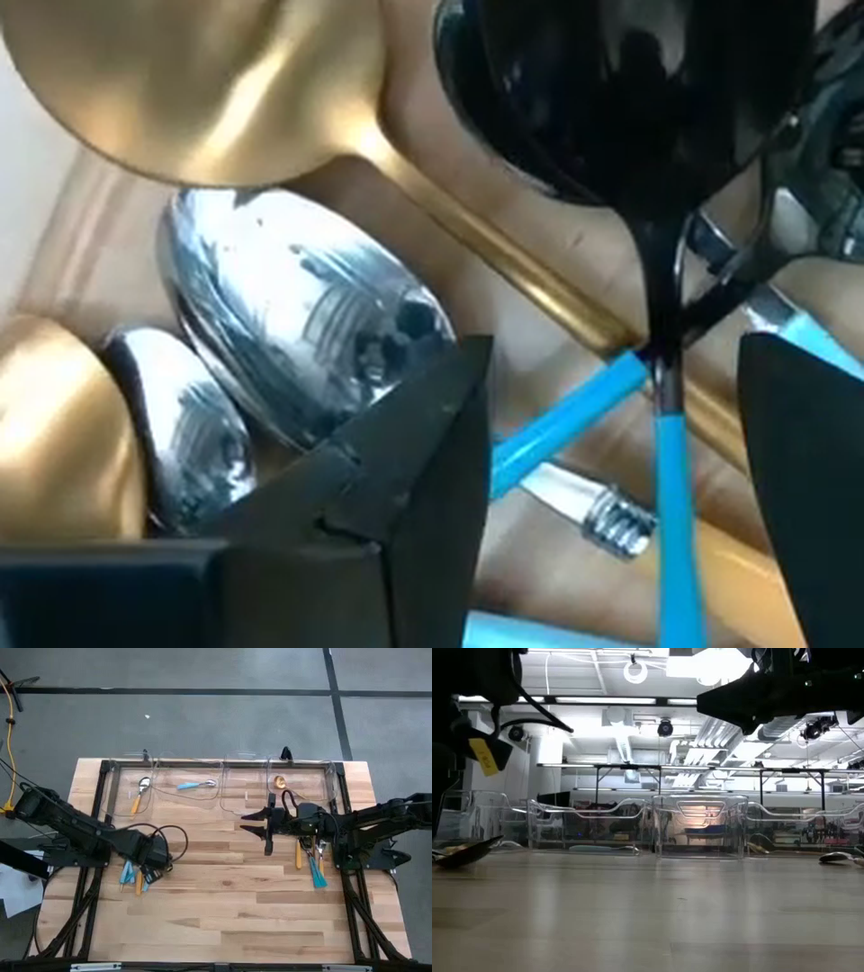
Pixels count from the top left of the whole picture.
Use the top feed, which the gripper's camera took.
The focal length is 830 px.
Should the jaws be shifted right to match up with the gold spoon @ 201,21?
No
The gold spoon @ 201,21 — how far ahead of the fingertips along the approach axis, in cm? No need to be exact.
3 centimetres
